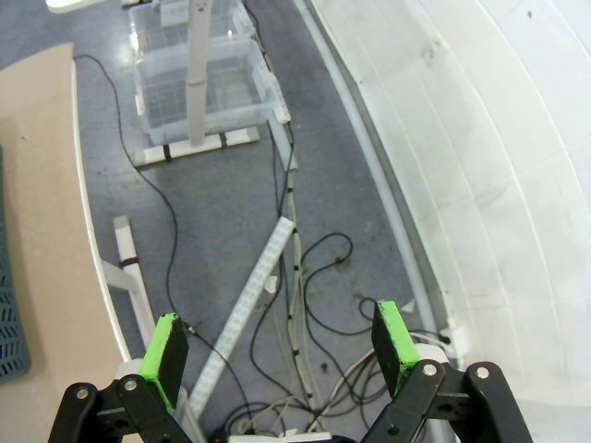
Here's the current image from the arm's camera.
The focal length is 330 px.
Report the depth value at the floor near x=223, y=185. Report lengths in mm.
Approximately 1254 mm.
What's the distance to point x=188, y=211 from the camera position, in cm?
Approximately 120.1 cm.
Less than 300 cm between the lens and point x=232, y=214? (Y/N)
Y.
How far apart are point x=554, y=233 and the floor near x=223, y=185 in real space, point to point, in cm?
Approximately 113.3 cm.
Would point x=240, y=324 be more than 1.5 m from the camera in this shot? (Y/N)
N.
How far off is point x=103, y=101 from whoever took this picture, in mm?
Approximately 1213 mm.
